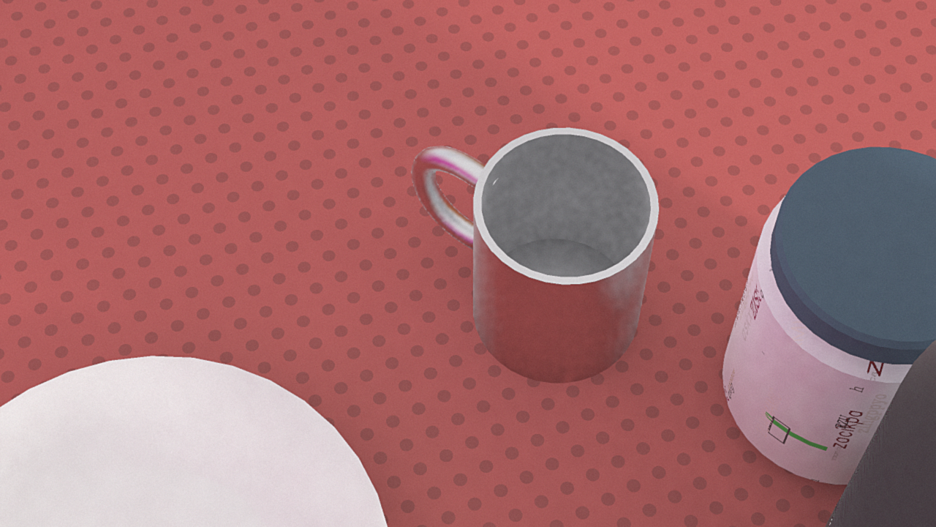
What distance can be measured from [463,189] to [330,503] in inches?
6.35

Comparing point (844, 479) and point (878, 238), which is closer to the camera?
point (878, 238)

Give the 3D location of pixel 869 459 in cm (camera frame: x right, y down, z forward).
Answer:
(10.3, 5.0, 40.9)

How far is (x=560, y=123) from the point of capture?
0.720 meters

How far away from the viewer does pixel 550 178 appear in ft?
2.111

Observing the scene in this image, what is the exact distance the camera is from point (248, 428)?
62.8 centimetres

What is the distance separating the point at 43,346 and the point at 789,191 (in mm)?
311

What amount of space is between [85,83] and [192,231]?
0.318 feet

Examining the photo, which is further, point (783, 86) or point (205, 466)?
point (783, 86)

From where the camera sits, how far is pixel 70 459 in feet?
2.059

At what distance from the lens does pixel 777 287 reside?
559 millimetres

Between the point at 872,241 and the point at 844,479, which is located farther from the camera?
the point at 844,479

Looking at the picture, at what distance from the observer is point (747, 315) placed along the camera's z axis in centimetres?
59.1

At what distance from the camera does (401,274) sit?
0.680m

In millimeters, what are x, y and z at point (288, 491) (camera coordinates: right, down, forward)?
(-70, 88, 620)

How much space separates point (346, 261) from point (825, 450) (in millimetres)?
215

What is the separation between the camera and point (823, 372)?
0.556m
